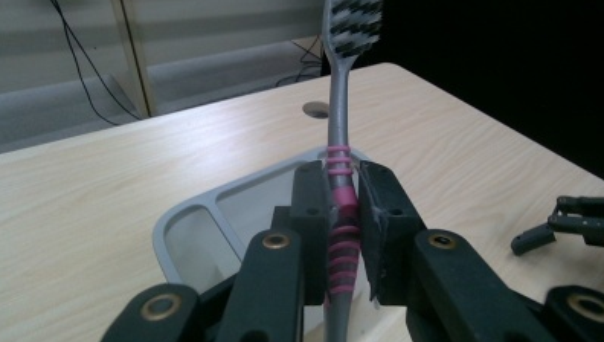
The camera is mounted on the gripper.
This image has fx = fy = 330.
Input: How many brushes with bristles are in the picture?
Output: Just one
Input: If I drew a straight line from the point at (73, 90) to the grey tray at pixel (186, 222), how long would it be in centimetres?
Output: Somewhere around 162.4 cm.
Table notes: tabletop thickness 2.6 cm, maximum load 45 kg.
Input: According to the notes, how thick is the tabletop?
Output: The tabletop is 2.6 cm thick.
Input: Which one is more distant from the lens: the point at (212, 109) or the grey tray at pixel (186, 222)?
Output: the point at (212, 109)
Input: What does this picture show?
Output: A black robotic gripper holds a grey and pink toothbrush upright above a light wood table with a grey divided tray on it.
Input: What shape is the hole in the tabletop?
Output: Round
